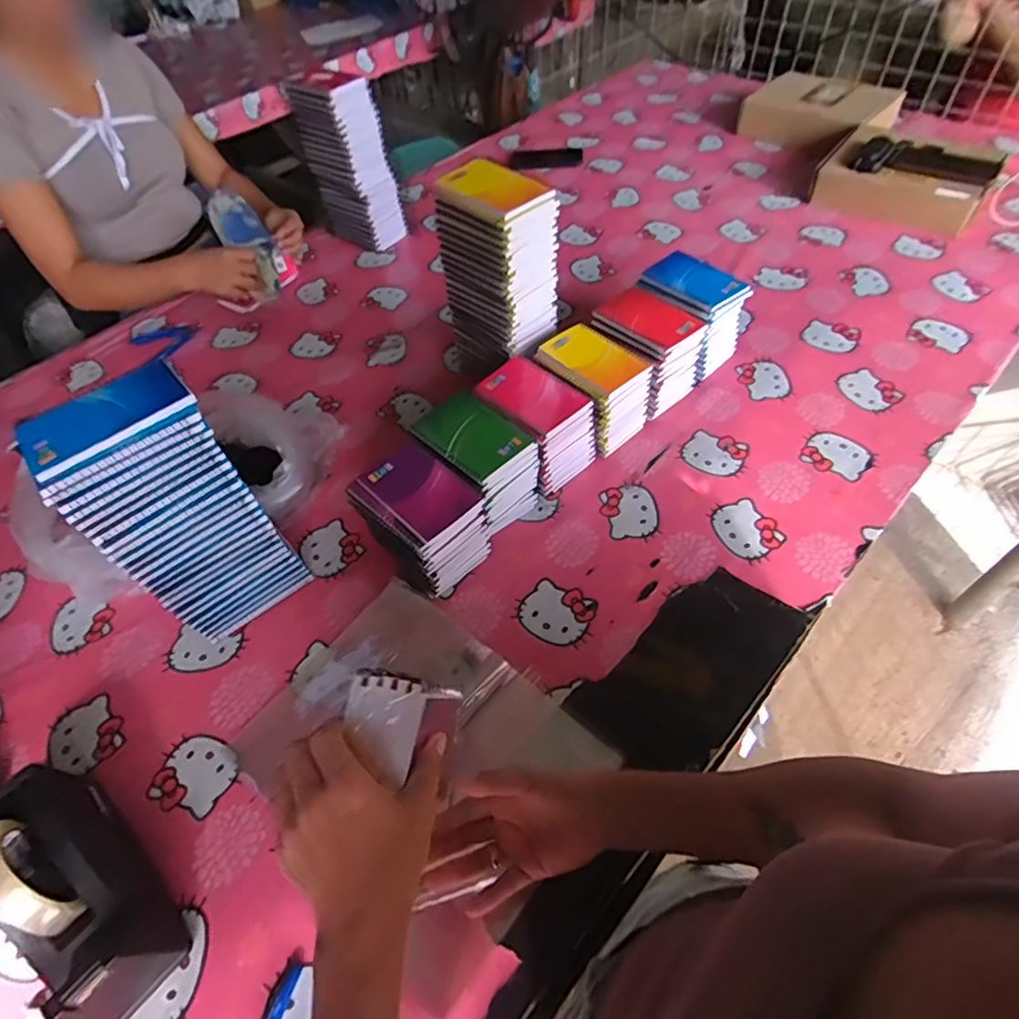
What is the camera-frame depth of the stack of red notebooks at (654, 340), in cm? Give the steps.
Edges: (621, 293), (685, 396)
Physical size parallel to the image plane: about 17.3 cm
Size in the image = sqrt((685 - 621)^2 + (396 - 293)^2) = 121 px
Focal length: about 580 px
Distance = focal length * physical size / size in the image = 580 * 17.3 / 121 = 82.9 cm
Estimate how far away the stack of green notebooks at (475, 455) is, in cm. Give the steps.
Edges: (445, 401), (531, 510)
Physical size parallel to the image plane: about 17.2 cm
Size in the image = sqrt((531 - 445)^2 + (510 - 401)^2) = 139 px
Distance = focal length * physical size / size in the image = 580 * 17.2 / 139 = 71.8 cm
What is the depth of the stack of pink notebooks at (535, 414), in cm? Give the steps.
Edges: (507, 361), (581, 472)
Physical size parallel to the image plane: about 17.5 cm
Size in the image = sqrt((581 - 507)^2 + (472 - 361)^2) = 133 px
Distance = focal length * physical size / size in the image = 580 * 17.5 / 133 = 76.3 cm
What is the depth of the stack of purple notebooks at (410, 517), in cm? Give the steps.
Edges: (386, 459), (472, 571)
Physical size parallel to the image plane: about 16.4 cm
Size in the image = sqrt((472 - 386)^2 + (571 - 459)^2) = 141 px
Distance = focal length * physical size / size in the image = 580 * 16.4 / 141 = 67.5 cm
